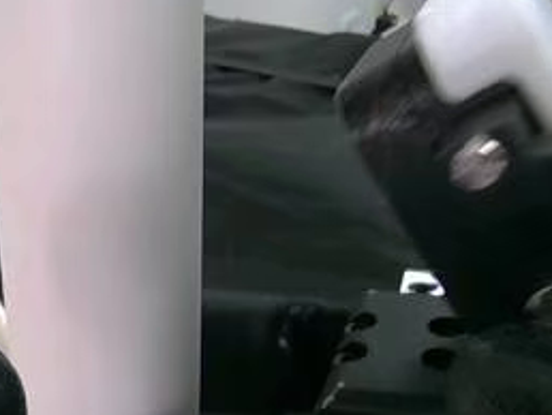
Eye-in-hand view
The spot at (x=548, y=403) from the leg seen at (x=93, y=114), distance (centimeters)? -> 7.5 centimeters.
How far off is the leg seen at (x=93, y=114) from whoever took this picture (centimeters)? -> 12.7 centimeters.
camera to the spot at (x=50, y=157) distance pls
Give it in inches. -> 5.1 inches.
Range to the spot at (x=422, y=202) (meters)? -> 0.120 meters.
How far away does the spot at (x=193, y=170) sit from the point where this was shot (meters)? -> 0.139 meters.
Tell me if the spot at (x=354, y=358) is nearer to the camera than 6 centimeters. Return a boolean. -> False
